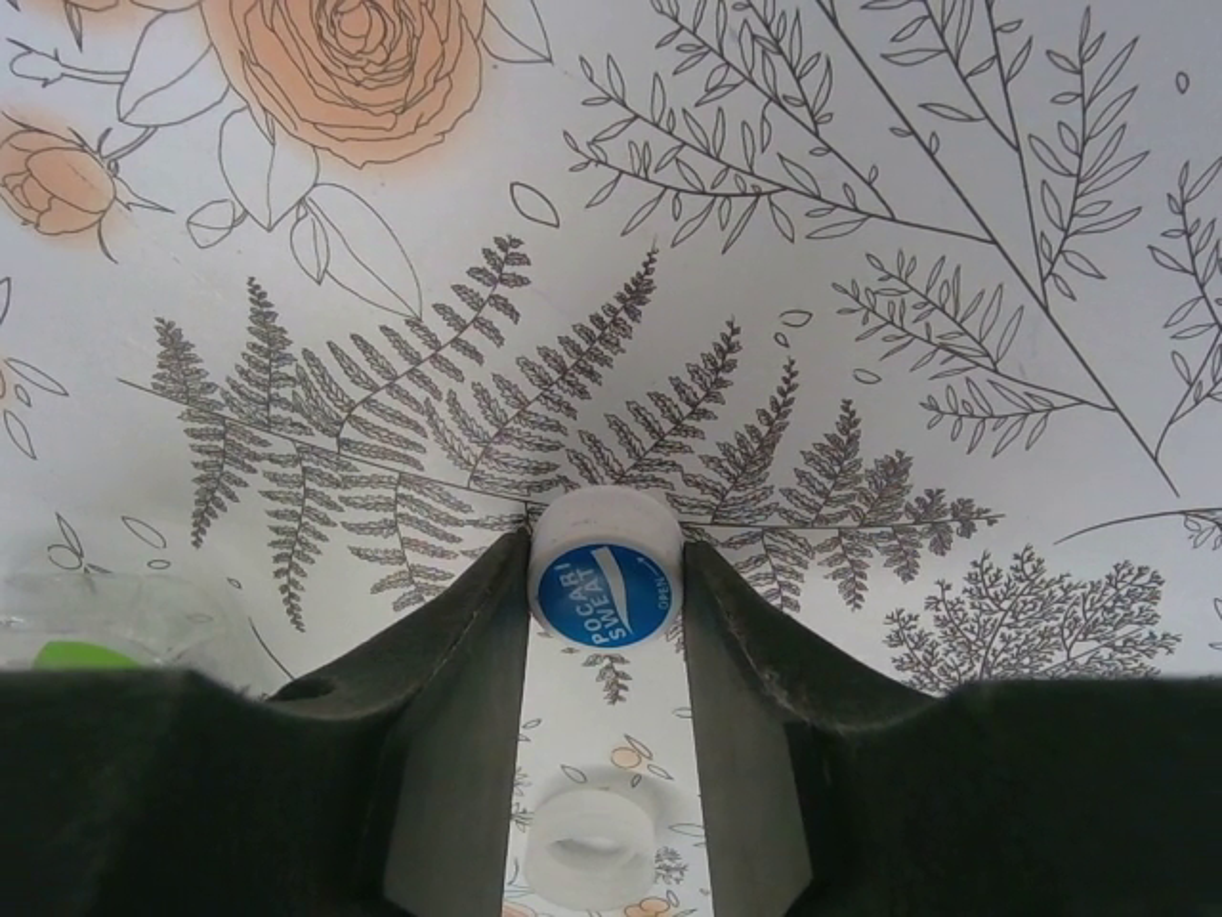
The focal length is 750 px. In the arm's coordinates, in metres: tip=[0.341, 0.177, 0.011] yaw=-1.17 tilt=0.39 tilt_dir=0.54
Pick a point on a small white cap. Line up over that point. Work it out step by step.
Small white cap: pixel (604, 581)
Going straight down, the gripper lands at: (605, 552)
Offset right in the image ~ 0.001 m
Offset up in the image ~ 0.004 m
Image right, in the arm's axes = (cos(yaw), sin(yaw)) = (cos(-1.17), sin(-1.17)) = (0.390, -0.921)
Image up, in the arm's axes = (-sin(yaw), cos(yaw)) = (0.921, 0.390)
Move = offset right * image right + offset up * image up = 0.001 * (0.390, -0.921) + 0.004 * (0.921, 0.390) = (0.004, 0.001) m
Target = tip + move = (0.341, 0.177) + (0.004, 0.001) = (0.345, 0.178) m
Length of the move = sqrt(0.004**2 + 0.001**2) = 0.004 m
Already lined up (within 0.02 m)? 0.004 < 0.02, so yes
